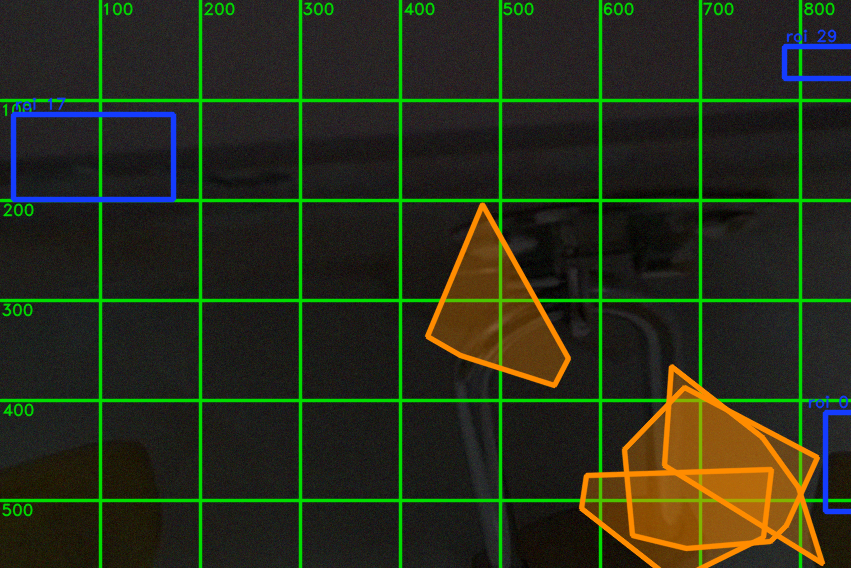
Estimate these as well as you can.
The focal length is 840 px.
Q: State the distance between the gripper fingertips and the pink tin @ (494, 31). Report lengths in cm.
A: 6.1
